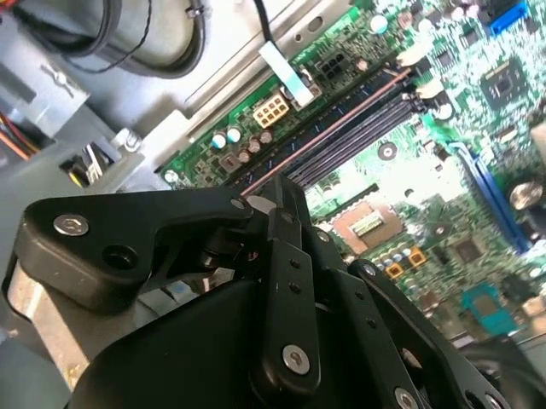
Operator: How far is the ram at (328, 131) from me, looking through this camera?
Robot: Looks like 17.1 cm.
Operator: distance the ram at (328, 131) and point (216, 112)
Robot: They're about 7.7 cm apart.
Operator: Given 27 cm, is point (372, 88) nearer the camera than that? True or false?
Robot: True.
